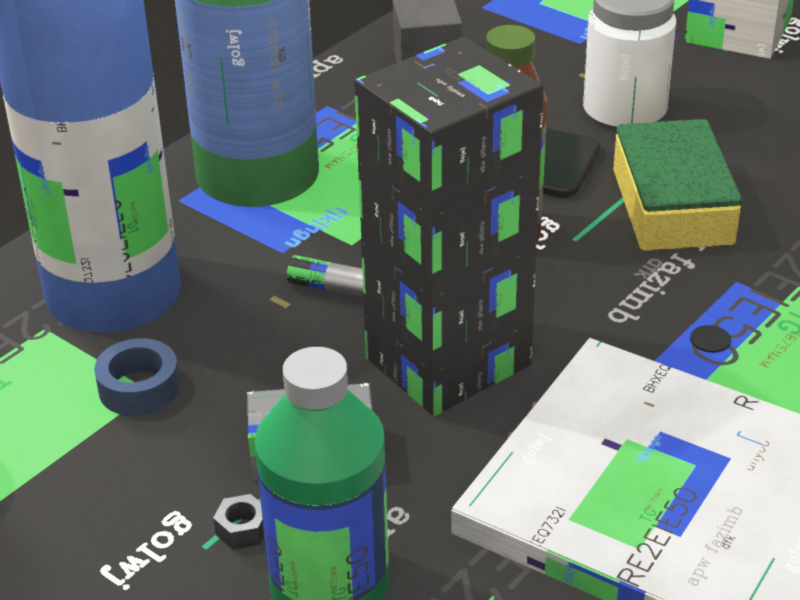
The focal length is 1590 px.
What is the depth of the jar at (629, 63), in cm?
114.1
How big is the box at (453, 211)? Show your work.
Real span ≈ 21.2 cm
Edge pixels: (447, 43), (461, 401)
Apparent span = √((461 − 447)² + (401 − 43)²) = 358 px
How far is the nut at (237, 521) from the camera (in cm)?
89.0
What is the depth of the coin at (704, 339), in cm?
99.4
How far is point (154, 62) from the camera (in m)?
2.82
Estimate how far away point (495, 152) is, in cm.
85.0
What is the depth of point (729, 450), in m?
0.88
